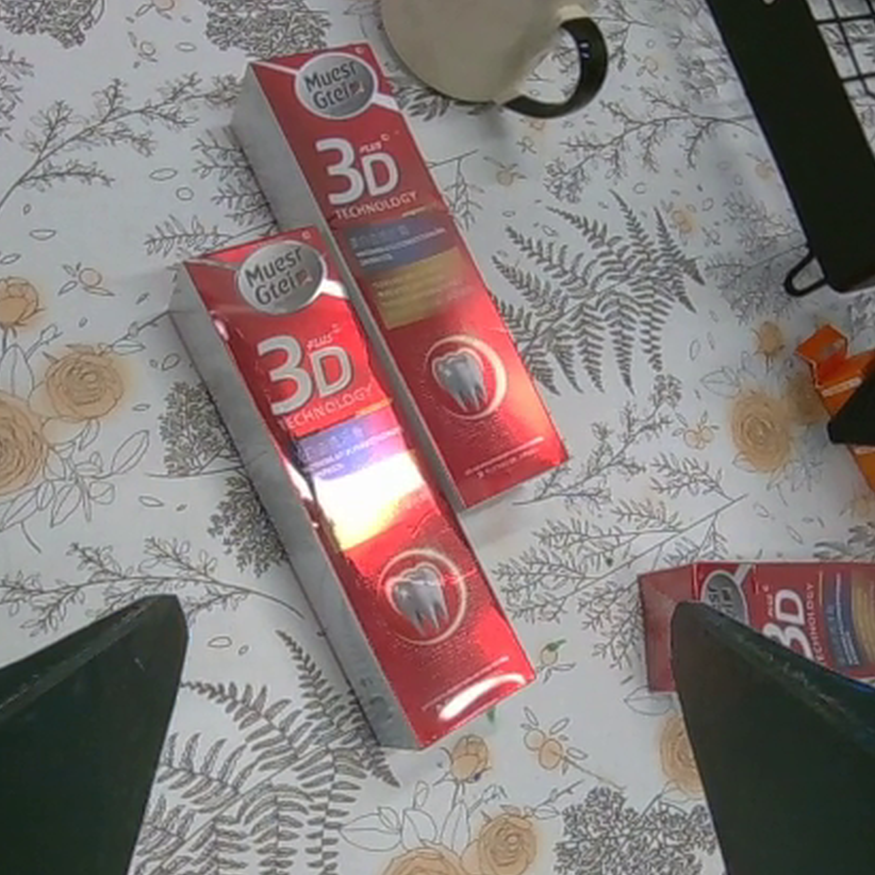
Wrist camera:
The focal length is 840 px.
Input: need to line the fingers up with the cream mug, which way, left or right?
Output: right
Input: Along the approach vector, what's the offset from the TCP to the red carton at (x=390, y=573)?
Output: about 97 mm
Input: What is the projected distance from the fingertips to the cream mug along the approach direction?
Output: about 316 mm
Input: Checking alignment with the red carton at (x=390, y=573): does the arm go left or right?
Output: left
